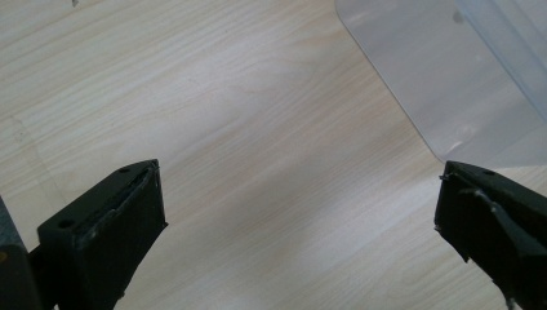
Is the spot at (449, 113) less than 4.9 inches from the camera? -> No.
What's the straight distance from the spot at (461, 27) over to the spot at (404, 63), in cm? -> 5.7
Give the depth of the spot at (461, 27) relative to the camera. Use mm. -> 219
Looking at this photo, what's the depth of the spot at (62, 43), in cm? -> 21.2
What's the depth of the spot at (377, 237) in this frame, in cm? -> 19.6
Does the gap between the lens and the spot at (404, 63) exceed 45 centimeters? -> No.
